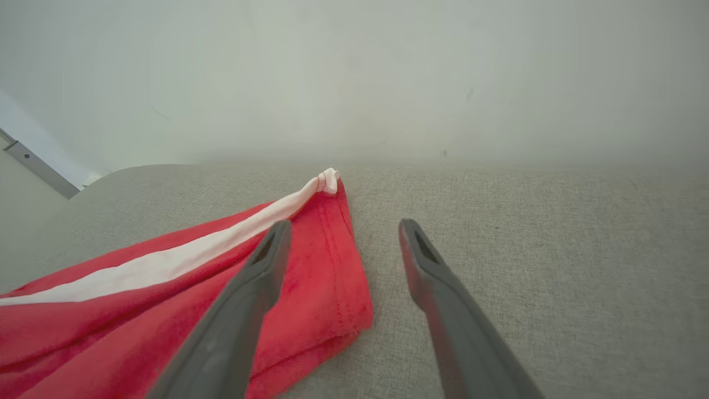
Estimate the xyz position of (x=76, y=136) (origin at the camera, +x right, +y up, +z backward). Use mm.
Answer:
(-668, 146, -630)

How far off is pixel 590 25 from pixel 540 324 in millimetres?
258

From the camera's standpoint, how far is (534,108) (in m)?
0.29

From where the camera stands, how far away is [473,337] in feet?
0.20

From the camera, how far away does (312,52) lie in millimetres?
314

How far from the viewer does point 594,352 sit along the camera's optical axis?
0.10 meters

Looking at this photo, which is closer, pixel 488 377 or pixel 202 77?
pixel 488 377

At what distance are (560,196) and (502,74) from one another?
0.541ft

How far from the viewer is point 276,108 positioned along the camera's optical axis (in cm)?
38.9

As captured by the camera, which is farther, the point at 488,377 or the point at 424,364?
the point at 424,364

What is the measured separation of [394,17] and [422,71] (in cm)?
6.1

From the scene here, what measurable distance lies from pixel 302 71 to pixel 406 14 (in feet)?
0.45

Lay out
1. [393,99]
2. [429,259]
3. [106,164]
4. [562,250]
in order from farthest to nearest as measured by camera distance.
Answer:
[106,164]
[393,99]
[562,250]
[429,259]

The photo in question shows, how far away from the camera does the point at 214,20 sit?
0.32 metres

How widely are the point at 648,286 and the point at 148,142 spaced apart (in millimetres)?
721

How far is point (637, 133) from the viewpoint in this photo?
10.61 inches

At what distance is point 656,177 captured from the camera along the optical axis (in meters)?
0.17

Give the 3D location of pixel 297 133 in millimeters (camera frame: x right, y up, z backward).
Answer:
(-85, 97, -414)

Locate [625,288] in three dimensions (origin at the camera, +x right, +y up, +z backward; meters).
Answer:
(0.124, -0.042, -0.119)

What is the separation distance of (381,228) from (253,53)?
29.6 centimetres

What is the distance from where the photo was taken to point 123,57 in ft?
1.33

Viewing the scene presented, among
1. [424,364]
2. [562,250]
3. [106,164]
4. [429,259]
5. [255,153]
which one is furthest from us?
[106,164]
